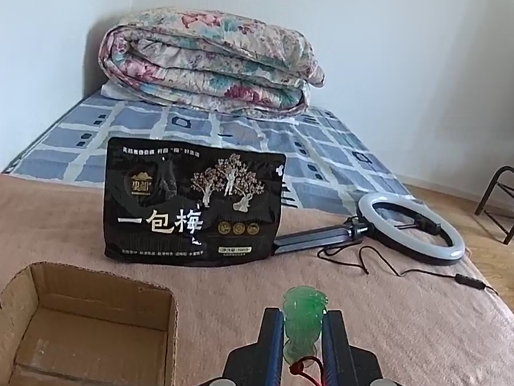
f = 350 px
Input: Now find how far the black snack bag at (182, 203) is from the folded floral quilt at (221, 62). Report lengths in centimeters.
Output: 77.4
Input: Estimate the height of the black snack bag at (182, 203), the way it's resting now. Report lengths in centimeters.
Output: 13.9
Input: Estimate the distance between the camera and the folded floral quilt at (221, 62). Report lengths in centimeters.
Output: 100.7
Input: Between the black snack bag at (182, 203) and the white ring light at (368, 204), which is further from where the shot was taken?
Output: white ring light
